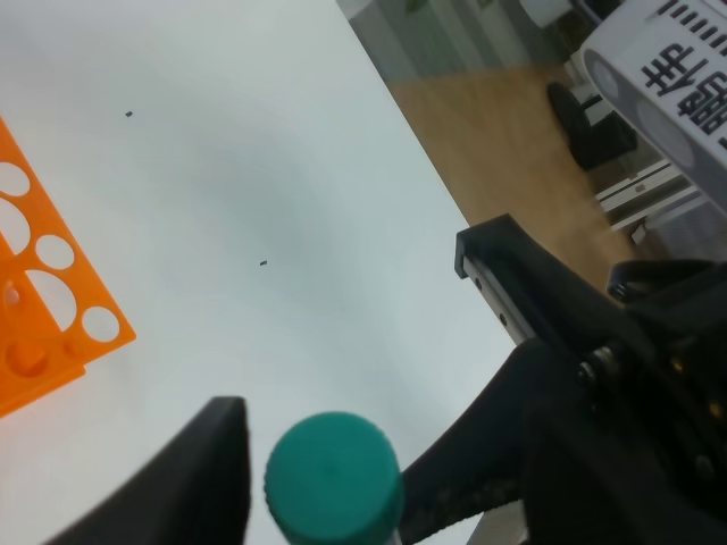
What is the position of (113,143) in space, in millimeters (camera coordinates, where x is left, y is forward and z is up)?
(155, 419, 81)

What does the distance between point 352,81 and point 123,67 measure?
27.7 cm

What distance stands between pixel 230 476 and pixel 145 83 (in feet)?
1.325

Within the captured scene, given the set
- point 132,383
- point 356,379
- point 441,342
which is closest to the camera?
point 132,383

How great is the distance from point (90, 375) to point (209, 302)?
0.307 feet

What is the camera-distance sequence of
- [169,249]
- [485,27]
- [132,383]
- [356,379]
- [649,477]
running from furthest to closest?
[485,27]
[356,379]
[169,249]
[132,383]
[649,477]

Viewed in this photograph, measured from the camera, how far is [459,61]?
126.76 inches

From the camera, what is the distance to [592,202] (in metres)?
3.781

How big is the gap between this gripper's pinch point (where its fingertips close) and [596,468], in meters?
0.040

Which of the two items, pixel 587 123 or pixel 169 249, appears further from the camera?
pixel 587 123

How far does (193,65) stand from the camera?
0.509 metres

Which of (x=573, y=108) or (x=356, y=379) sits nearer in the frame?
(x=356, y=379)

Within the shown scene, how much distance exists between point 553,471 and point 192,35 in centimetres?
49.0

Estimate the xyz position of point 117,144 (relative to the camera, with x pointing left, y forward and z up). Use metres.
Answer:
(0.153, 0.422, 0.080)

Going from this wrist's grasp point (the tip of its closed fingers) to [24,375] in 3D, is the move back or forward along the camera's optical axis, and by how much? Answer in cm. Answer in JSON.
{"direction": "forward", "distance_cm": 14.2}

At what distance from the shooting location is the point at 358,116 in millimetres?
662

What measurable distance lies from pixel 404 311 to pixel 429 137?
2.122m

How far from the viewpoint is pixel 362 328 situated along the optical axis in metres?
0.526

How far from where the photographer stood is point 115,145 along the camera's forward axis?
42.0 cm

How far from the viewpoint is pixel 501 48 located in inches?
149.03

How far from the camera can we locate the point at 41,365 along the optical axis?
270mm

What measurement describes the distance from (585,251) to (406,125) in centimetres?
280.1

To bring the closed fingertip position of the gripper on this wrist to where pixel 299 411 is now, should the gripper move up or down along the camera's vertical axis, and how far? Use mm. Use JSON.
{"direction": "down", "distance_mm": 56}

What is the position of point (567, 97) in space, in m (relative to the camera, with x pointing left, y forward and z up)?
(-1.145, 4.021, 1.043)

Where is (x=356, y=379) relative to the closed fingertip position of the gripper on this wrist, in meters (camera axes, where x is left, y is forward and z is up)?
(0.013, 0.372, -0.044)

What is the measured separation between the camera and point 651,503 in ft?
0.280

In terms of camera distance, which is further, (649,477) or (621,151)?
(621,151)
